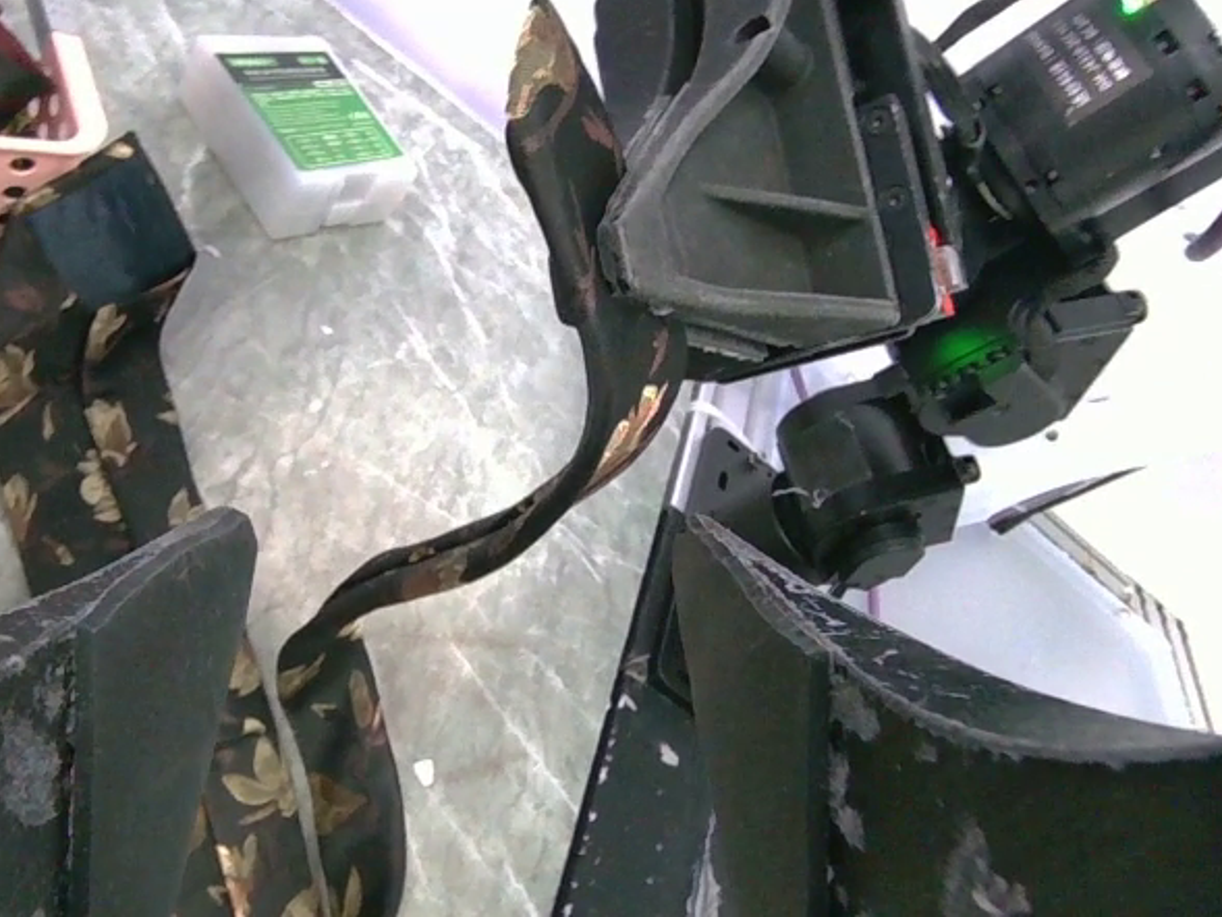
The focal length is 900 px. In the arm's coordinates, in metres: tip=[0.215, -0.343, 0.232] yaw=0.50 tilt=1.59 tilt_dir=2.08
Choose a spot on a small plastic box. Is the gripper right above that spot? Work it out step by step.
Small plastic box: at (299, 140)
Going straight down, the gripper lands at: (141, 844)
Offset right in the picture ≈ -0.019 m (as if seen from straight overhead; perspective puts the point's pixel right of the landing spot)
Offset up in the picture ≈ 0.320 m
Picture right, in the arm's axes = (cos(yaw), sin(yaw)) = (cos(0.50), sin(0.50)) = (0.878, 0.479)
Picture up, in the arm's axes = (-sin(yaw), cos(yaw)) = (-0.479, 0.878)
Move = offset right × picture right + offset up × picture up = -0.019 × (0.878, 0.479) + 0.320 × (-0.479, 0.878) = (-0.170, 0.272) m
Goal = tip + move = (0.215, -0.343) + (-0.170, 0.272) = (0.045, -0.071) m
Length of the move = √((-0.170)² + 0.272²) = 0.321 m
Lined up (within 0.02 m)? 0.321 ≥ 0.02, so no
